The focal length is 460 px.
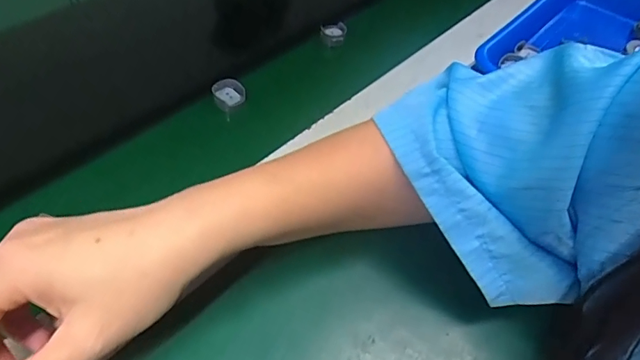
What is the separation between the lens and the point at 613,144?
0.691 feet

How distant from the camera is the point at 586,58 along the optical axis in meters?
0.251

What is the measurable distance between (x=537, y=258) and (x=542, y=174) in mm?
52

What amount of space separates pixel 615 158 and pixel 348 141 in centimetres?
13.3

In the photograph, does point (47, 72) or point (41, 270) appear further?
point (47, 72)

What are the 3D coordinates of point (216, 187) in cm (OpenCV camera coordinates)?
(-5.2, 0.4, 23.4)

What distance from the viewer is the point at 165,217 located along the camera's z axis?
214 mm

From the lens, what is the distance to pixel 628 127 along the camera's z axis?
0.205m

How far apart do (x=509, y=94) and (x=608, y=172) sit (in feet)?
0.245

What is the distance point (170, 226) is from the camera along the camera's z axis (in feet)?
0.694

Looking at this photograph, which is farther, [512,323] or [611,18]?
[611,18]

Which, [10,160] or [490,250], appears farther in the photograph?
[10,160]

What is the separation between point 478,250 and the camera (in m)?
0.252

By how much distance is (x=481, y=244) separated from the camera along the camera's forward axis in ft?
0.826

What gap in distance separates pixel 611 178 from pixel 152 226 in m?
0.211

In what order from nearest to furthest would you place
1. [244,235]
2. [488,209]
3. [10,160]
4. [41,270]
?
[41,270]
[244,235]
[488,209]
[10,160]

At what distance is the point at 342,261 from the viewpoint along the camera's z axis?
0.950 feet

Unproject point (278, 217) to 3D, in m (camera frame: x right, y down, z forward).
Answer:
(-0.021, 0.019, 0.232)

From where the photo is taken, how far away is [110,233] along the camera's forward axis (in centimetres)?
20.4

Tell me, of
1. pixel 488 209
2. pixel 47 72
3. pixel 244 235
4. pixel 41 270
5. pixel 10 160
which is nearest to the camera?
pixel 41 270

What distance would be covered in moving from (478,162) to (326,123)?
149 millimetres

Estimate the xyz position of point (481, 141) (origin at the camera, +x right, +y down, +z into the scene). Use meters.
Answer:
(0.091, -0.022, 0.260)

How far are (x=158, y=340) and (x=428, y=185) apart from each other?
17.2cm
